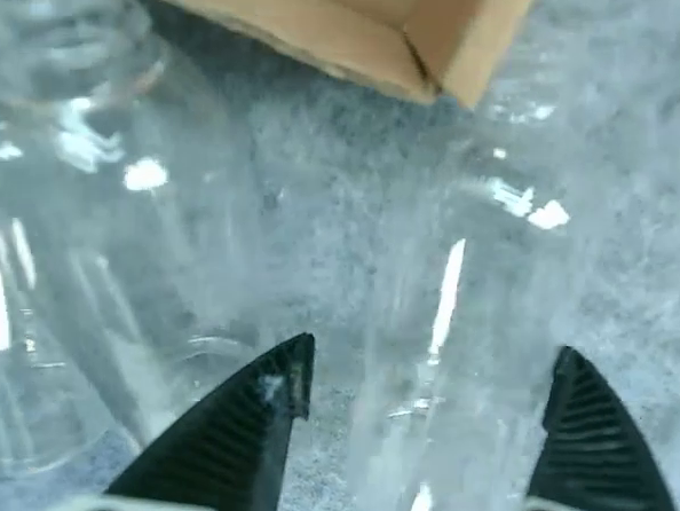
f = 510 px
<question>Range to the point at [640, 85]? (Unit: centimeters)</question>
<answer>10.4</answer>
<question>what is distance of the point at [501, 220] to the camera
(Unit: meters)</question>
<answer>0.122</answer>
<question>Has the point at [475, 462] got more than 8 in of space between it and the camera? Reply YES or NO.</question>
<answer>NO</answer>
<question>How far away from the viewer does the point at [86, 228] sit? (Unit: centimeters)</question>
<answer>13.8</answer>
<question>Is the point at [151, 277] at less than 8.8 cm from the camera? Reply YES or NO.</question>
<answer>NO</answer>
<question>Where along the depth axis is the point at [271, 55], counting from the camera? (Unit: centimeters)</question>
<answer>11.1</answer>
